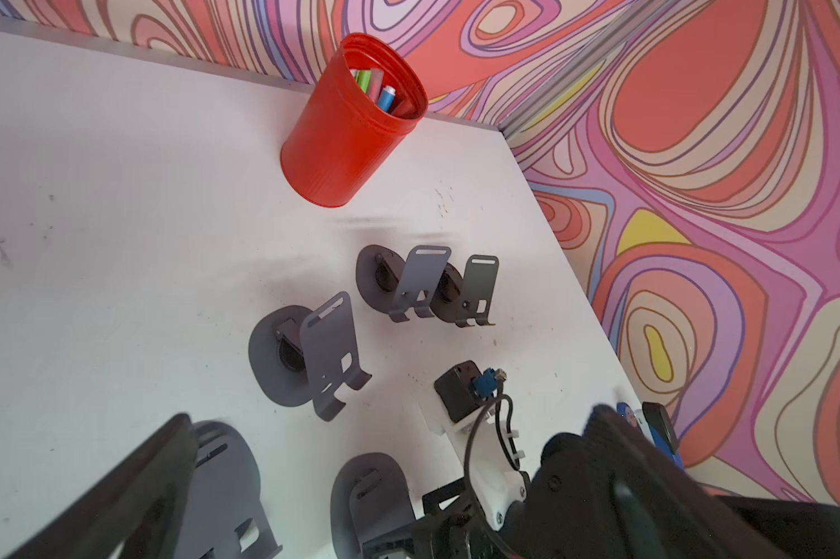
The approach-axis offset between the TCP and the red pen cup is 31.2 centimetres.
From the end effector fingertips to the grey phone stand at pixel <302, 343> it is 20.1 centimetres.
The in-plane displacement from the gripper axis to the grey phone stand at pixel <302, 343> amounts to 5.6 centimetres left and 11.6 centimetres down.
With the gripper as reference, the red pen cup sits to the left.
